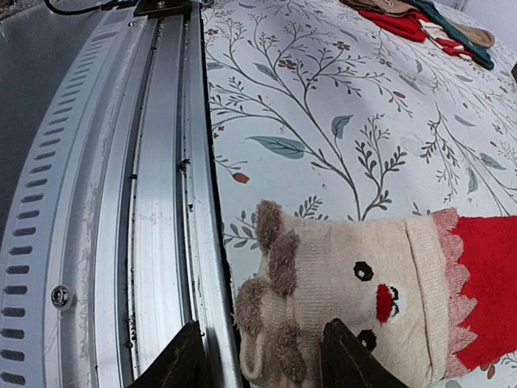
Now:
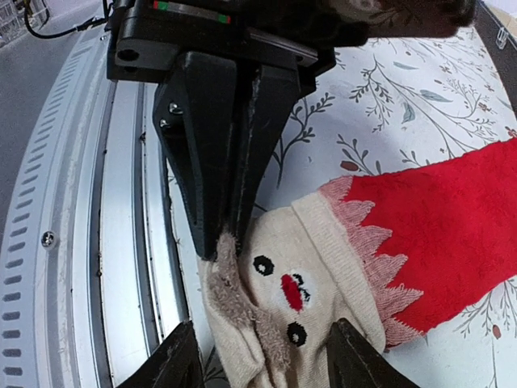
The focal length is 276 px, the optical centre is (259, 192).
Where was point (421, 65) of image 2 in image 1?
[477, 122]
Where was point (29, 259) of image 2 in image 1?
[34, 313]
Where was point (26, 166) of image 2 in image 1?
[27, 178]
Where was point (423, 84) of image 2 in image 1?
[481, 146]
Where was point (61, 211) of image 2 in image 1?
[77, 256]
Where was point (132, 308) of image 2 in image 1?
out of view
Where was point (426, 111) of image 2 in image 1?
[486, 179]
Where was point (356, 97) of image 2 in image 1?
[426, 156]
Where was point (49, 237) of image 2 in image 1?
[62, 294]
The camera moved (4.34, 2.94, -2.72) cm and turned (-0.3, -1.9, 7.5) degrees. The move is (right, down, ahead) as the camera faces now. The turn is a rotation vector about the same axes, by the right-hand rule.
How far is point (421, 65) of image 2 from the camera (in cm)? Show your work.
Match in image 1: (477, 122)
Lens distortion: too large to triangulate
Depth: about 21.6 cm
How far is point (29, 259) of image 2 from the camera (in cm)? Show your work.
Match in image 1: (34, 313)
Lens distortion: too large to triangulate
Depth: about 12.2 cm
